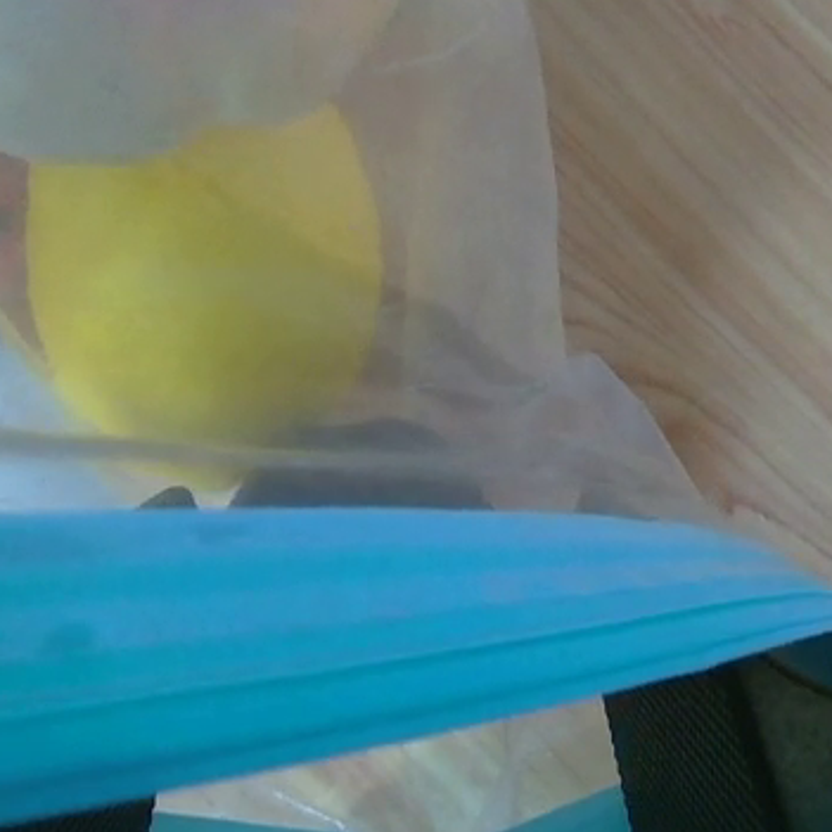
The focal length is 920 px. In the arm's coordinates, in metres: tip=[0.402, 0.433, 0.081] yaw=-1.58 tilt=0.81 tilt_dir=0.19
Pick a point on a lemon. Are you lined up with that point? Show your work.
Lemon: at (207, 276)
Spot straight below the gripper: (444, 449)
Offset right in the image ≈ -0.048 m
Offset up in the image ≈ 0.039 m
Image right, in the arm's axes = (cos(yaw), sin(yaw)) = (cos(-1.58), sin(-1.58)) = (-0.009, -1.000)
Image up, in the arm's axes = (-sin(yaw), cos(yaw)) = (1.000, -0.009)
Move = offset right · image right + offset up · image up = -0.048 · (-0.009, -1.000) + 0.039 · (1.000, -0.009) = (0.039, 0.048) m
Target = tip + move = (0.402, 0.433) + (0.039, 0.048) = (0.441, 0.481) m
Distance to move = √(0.039² + 0.048²) = 0.062 m
Lined up (within 0.02 m)? 0.062 ≥ 0.02, so no
